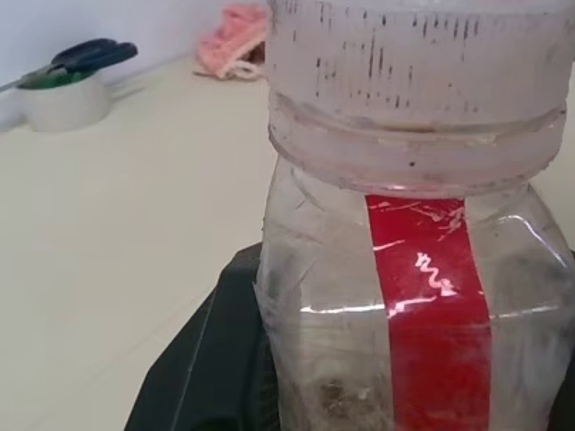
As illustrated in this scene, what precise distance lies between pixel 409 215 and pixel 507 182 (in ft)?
0.038

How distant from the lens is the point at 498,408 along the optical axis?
6.3 centimetres

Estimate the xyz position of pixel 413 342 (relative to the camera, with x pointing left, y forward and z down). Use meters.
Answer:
(-0.014, 0.060, 0.014)

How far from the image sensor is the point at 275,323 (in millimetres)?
66

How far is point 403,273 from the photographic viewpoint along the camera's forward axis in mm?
60

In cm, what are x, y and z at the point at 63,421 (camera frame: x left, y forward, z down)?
(10.2, 27.1, 9.5)

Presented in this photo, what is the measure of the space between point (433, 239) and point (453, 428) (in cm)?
2.3

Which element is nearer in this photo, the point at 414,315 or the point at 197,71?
the point at 414,315

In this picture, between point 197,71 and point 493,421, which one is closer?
point 493,421

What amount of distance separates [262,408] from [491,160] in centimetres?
3.7

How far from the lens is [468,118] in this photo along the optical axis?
0.057 meters

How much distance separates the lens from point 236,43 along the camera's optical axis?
0.667 meters

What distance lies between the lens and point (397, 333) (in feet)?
0.196

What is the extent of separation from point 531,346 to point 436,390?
0.012 meters

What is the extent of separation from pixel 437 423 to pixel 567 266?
0.079 feet

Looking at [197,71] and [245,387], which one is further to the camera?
[197,71]

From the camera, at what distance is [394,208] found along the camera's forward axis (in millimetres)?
62

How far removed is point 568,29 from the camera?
56 millimetres

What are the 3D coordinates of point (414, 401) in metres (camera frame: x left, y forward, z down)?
(-0.014, 0.063, 0.021)

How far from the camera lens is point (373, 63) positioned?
0.185 ft
